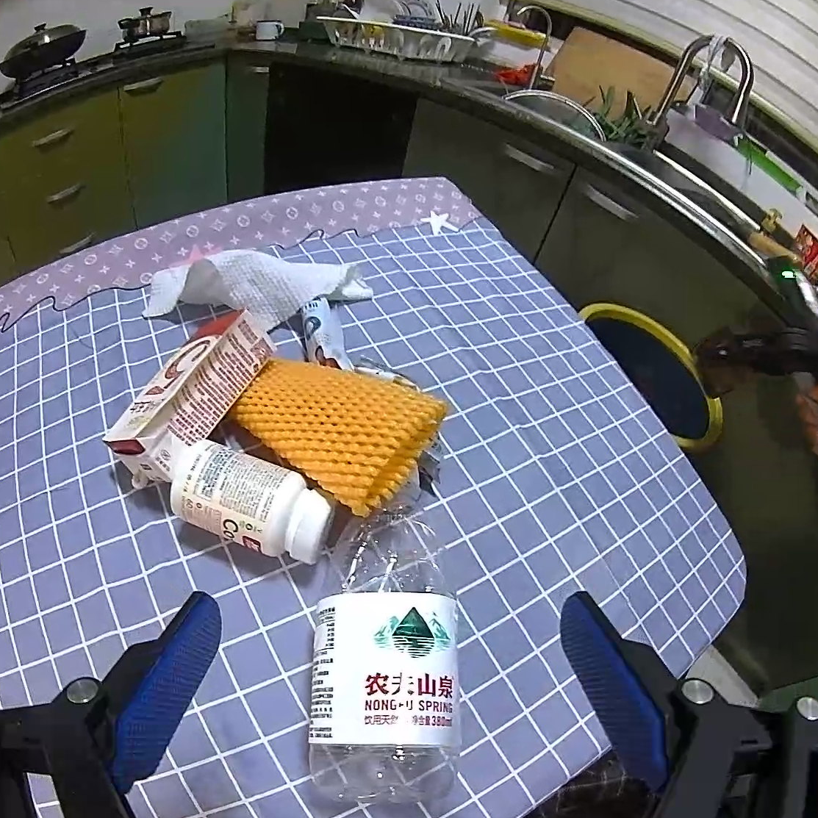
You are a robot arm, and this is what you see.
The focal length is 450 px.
Between the small wrapper and the sink, the one that lies farther from the camera is the sink.
Width-wise, the white pill bottle comes in at 4 cm.
Comparing the bin and the red-and-white carton, the more distant object is the bin.
In this image, the depth of the crumpled paper towel is roughly 31 cm.
